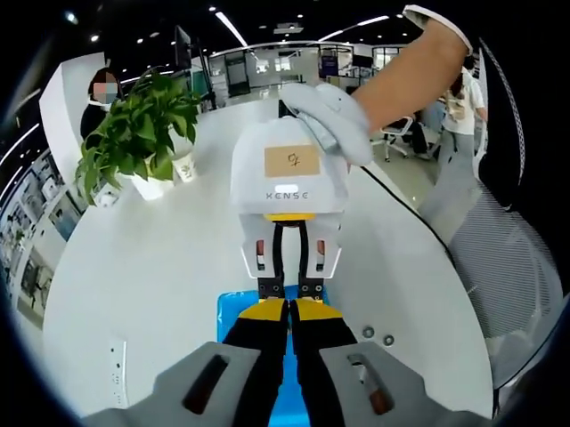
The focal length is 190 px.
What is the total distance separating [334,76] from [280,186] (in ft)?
18.64

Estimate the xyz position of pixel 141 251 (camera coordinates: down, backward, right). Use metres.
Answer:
(0.077, -0.307, -0.316)

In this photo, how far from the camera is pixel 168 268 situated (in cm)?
27.8

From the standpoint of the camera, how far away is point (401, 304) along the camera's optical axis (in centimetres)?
20.7

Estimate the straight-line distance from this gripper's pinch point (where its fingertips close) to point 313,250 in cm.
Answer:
5.2

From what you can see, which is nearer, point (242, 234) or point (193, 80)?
point (242, 234)

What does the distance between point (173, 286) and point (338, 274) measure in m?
0.27

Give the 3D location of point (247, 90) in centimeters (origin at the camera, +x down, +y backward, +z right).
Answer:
(-351.4, -436.4, -117.7)

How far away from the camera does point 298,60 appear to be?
12.804ft

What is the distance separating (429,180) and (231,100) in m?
4.57

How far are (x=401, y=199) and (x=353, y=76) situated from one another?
521.3 cm

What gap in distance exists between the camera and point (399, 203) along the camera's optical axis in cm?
35.0

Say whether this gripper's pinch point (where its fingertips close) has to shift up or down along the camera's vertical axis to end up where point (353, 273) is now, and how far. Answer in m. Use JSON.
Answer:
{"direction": "down", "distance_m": 0.027}

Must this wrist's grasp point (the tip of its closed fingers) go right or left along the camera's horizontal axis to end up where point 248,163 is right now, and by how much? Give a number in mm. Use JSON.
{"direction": "left", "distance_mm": 24}

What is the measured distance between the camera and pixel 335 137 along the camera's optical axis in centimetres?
8.8

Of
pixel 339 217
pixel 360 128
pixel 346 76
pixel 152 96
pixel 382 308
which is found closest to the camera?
pixel 360 128

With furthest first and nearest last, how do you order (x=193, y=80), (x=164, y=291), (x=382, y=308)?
(x=193, y=80) → (x=164, y=291) → (x=382, y=308)

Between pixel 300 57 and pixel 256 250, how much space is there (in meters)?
5.73

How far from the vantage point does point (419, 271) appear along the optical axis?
0.24m

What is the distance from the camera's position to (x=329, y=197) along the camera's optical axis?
0.09m

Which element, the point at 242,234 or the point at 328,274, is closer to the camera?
the point at 328,274

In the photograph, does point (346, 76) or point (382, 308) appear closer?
point (382, 308)

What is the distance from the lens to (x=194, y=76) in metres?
1.02

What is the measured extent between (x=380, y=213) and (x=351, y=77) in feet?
16.56

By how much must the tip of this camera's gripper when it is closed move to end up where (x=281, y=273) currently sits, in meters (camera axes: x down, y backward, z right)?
(-0.007, -0.047, -0.010)

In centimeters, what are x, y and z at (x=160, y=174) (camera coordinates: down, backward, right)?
(-9.3, -35.2, -29.4)

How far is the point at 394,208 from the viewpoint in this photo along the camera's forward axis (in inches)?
13.44
